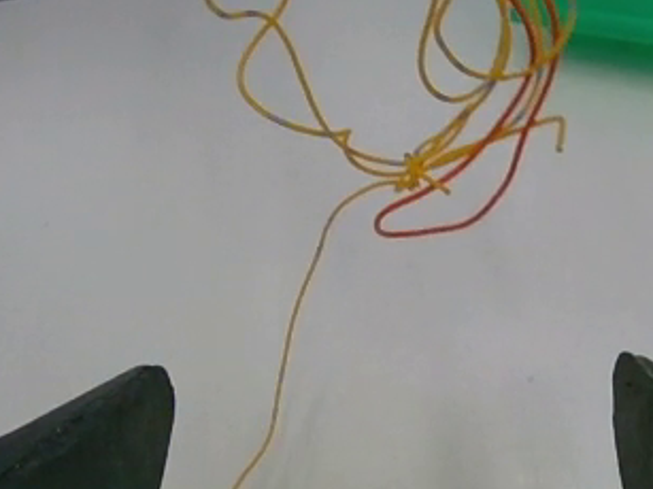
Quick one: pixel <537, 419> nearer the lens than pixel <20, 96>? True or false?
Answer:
true
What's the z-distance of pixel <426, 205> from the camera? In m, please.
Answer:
0.376 metres
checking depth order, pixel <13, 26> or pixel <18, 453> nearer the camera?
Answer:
pixel <18, 453>
